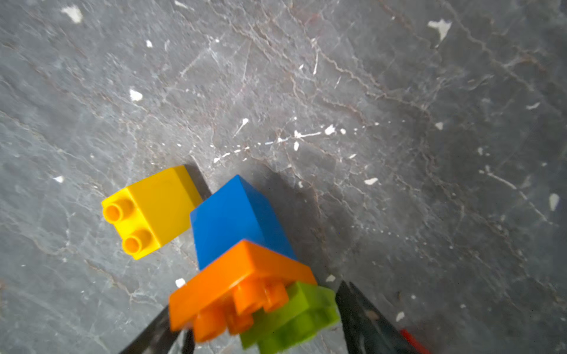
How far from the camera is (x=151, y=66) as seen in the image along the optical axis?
11.3 centimetres

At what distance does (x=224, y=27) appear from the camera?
10.8 centimetres

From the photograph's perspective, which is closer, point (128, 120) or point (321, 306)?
point (321, 306)

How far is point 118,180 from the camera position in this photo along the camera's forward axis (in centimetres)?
12.4

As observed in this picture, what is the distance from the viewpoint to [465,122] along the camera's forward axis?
10.8cm

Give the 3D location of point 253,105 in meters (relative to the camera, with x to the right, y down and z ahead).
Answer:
(-0.011, -0.038, 0.113)

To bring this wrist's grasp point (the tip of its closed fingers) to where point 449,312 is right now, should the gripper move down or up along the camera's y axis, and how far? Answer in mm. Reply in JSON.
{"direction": "down", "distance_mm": 28}

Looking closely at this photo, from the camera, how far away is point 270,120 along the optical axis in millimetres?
114

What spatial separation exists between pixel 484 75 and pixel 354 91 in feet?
0.220

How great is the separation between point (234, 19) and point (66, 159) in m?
0.129

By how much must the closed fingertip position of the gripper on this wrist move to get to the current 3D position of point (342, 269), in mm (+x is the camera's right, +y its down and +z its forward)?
(43, 3, 29)

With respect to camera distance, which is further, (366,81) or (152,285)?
(152,285)

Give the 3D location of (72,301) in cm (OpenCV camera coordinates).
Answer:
(-14.0, 8.1, 13.8)

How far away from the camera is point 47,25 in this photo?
0.113m

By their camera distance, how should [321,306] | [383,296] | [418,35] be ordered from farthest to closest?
1. [383,296]
2. [418,35]
3. [321,306]

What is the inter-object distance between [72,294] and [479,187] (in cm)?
26.7

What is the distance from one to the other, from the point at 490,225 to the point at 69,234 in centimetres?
26.2

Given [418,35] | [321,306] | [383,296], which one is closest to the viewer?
[321,306]

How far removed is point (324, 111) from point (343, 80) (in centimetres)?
1.8

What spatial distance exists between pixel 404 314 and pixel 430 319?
1.7cm

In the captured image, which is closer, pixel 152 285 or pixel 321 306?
pixel 321 306

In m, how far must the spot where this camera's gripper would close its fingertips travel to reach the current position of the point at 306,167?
0.063

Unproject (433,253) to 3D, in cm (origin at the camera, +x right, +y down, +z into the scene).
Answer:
(9.7, 4.3, 12.0)

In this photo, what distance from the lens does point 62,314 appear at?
14.0cm

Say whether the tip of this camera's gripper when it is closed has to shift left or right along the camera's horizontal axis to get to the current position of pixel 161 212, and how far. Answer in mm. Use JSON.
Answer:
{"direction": "left", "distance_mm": 58}

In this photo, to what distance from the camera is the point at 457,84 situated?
106mm

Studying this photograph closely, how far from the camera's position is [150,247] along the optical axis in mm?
98
